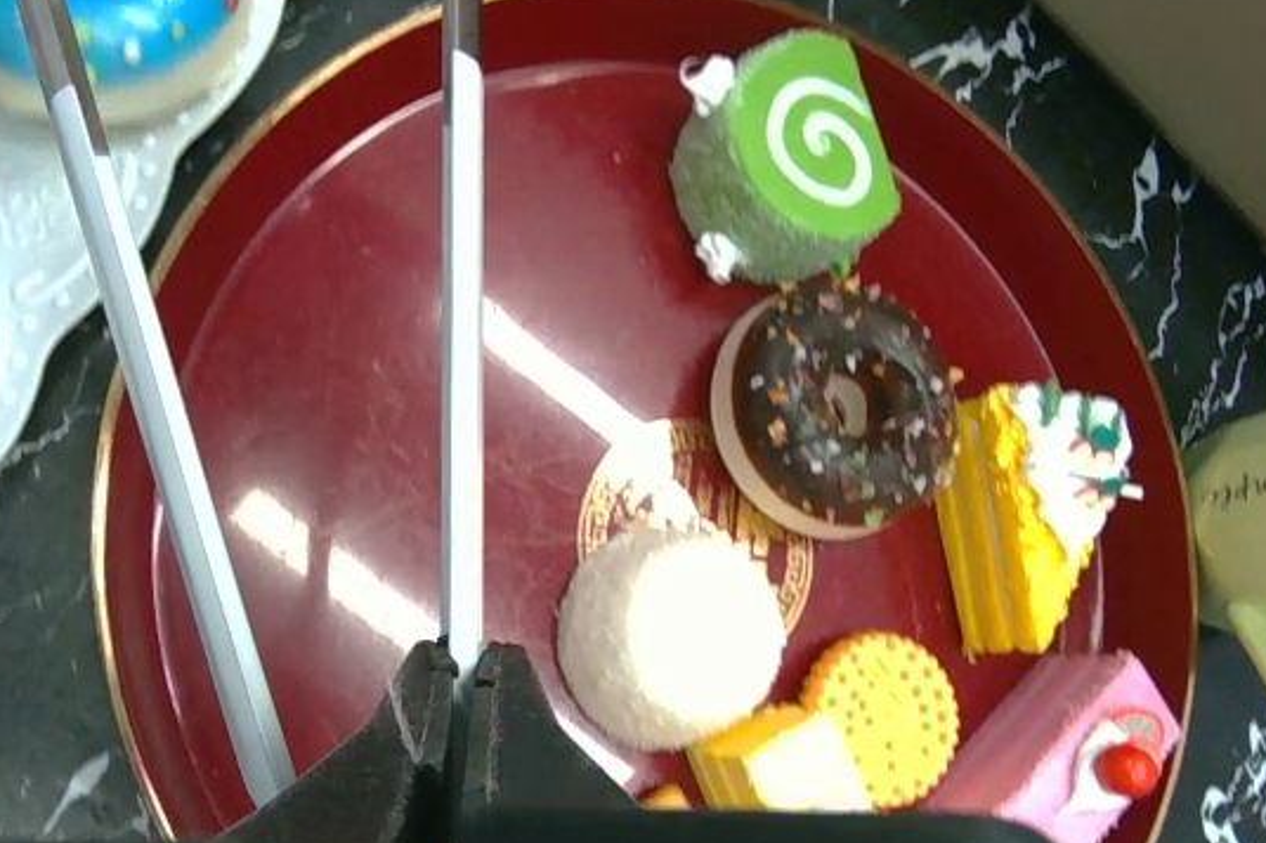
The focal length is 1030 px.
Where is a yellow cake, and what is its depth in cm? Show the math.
Position in the image: (1033, 492)
Opposite edges: (1035, 383), (1044, 650)
Apparent span = √((1044 − 1035)² + (650 − 383)²) = 267 px
Actual span ≈ 7.1 cm
Distance from the camera = focal length × actual span ÷ apparent span = 1030 × 7.1 ÷ 267 = 27.4 cm
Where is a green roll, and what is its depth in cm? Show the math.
Position in the image: (782, 178)
Opposite edges: (744, 56), (811, 275)
Apparent span = √((811 − 744)² + (275 − 56)²) = 229 px
Actual span ≈ 5.9 cm
Distance from the camera = focal length × actual span ÷ apparent span = 1030 × 5.9 ÷ 229 = 26.5 cm
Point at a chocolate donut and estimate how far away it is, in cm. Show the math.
Position in the image: (832, 386)
Opposite edges: (763, 302), (902, 511)
Apparent span = √((902 − 763)² + (511 − 302)²) = 251 px
Actual span ≈ 6.5 cm
Distance from the camera = focal length × actual span ÷ apparent span = 1030 × 6.5 ÷ 251 = 26.7 cm
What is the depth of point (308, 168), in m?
0.256
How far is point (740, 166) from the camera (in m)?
0.260
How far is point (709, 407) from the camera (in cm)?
28.5
